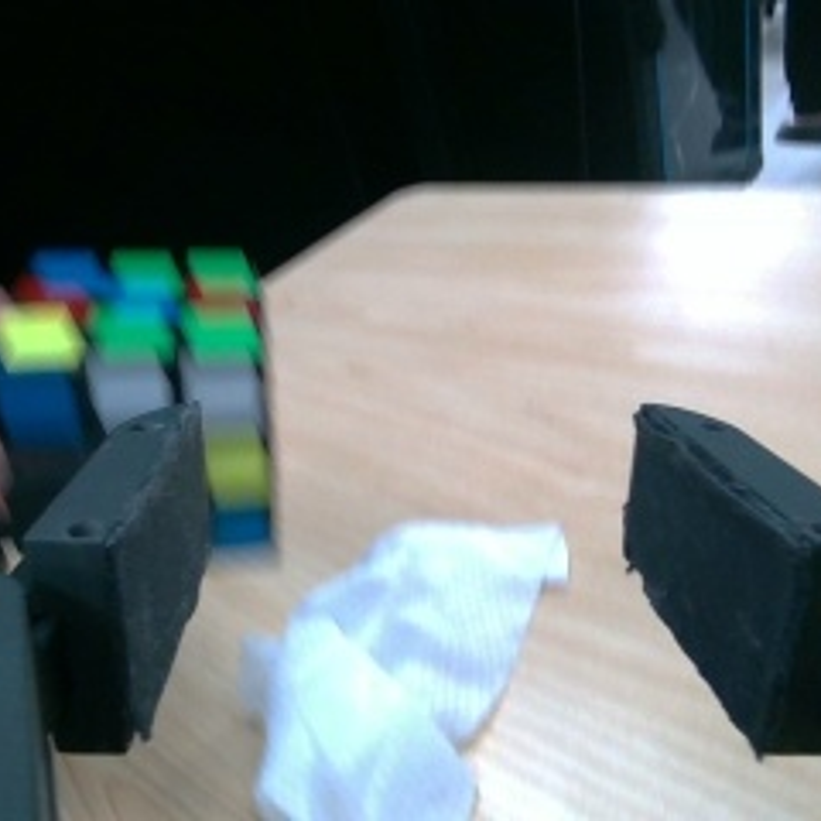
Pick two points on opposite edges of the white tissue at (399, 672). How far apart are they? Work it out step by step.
Real size ≈ 9.3 cm
Edges: (244, 672), (507, 672)
Apparent size = 507 − 244 = 263 px
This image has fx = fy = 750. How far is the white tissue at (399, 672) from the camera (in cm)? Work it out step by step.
Depth = focal length × real size / apparent size = 750 × 9.3 / 263 = 26.5 cm
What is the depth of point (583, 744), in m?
0.208
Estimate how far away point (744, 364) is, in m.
0.322
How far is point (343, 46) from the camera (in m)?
1.372
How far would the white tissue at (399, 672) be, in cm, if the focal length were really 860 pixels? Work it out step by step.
Depth = focal length × real size / apparent size = 860 × 9.3 / 263 = 30.4 cm
